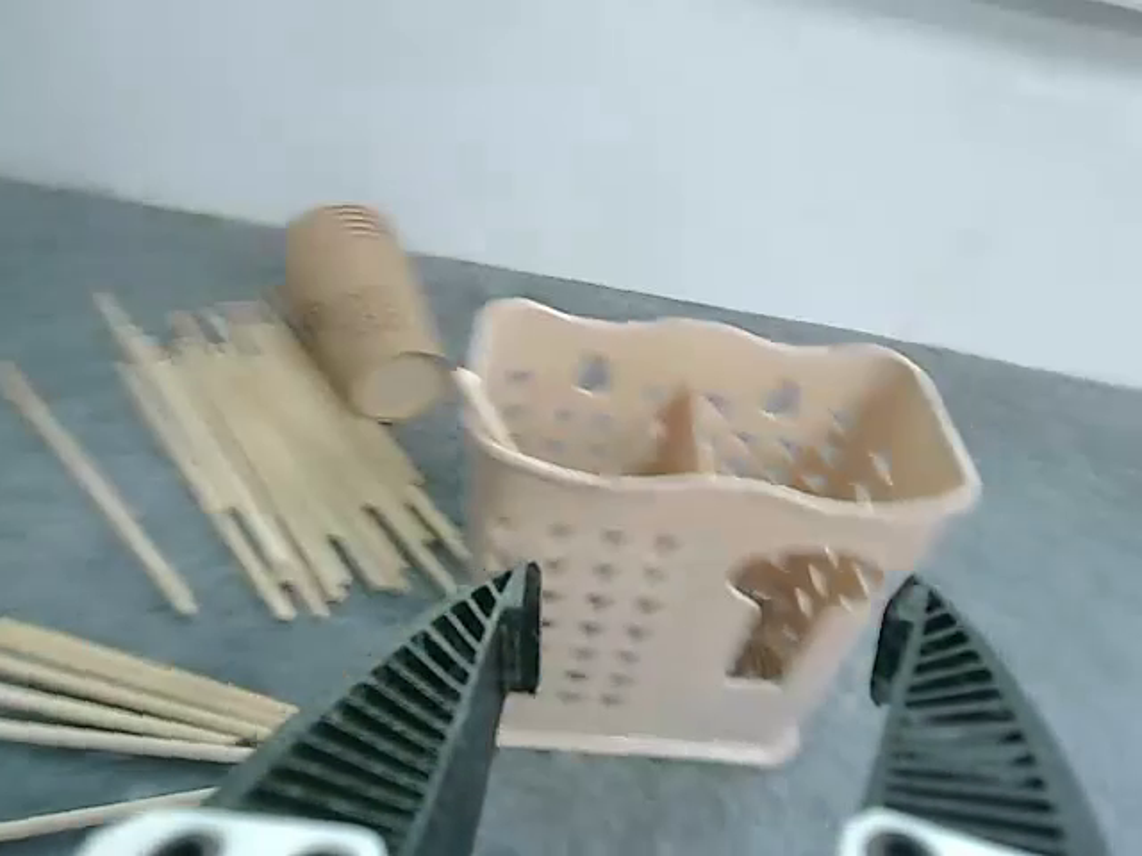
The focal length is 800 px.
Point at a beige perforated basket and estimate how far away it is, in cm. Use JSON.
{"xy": [714, 518], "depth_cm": 22.9}
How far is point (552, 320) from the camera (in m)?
0.284
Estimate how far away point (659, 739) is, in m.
0.321
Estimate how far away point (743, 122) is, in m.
0.510
